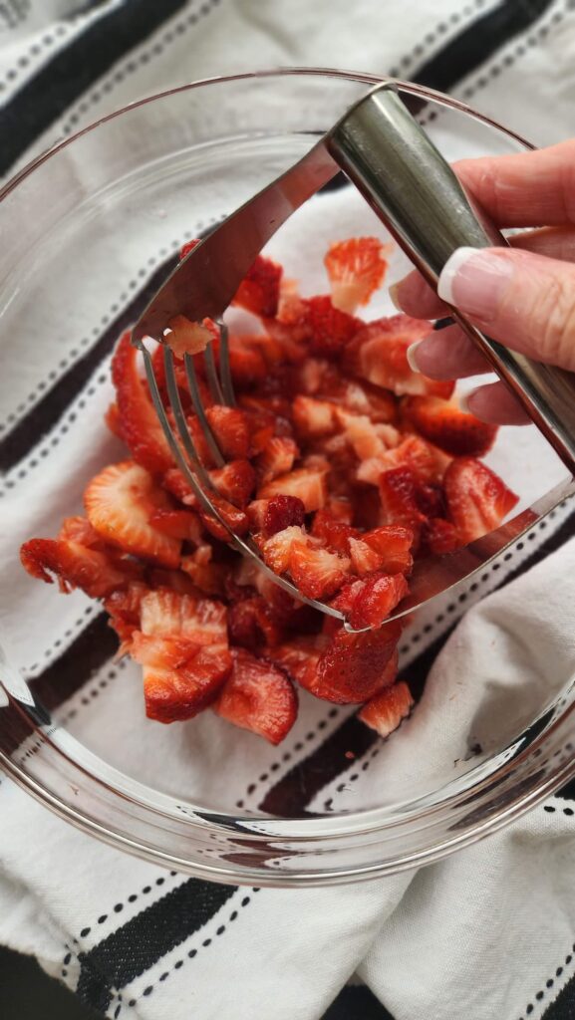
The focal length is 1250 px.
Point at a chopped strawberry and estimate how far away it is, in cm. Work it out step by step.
Pixel: (138, 411)
Endpoints: (122, 337), (155, 471)
Size in the image = sqrt((155 - 122)^2 + (471 - 337)^2) = 138 px
Real size ≈ 4.0 cm
Distance from the camera = focal length * real size / size in the image = 1250 * 4.0 / 138 = 36.2 cm
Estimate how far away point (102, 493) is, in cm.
35.6
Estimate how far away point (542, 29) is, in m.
0.39
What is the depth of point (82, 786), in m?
0.35
